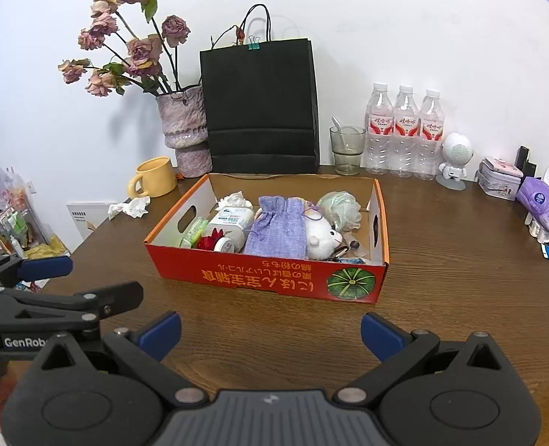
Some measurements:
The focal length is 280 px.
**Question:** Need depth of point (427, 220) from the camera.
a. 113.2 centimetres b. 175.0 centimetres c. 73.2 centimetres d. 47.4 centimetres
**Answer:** d

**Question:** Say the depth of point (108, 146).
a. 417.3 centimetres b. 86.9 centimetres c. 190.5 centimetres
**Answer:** b

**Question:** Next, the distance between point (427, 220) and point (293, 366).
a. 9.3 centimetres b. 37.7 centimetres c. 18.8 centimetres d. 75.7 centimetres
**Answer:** b

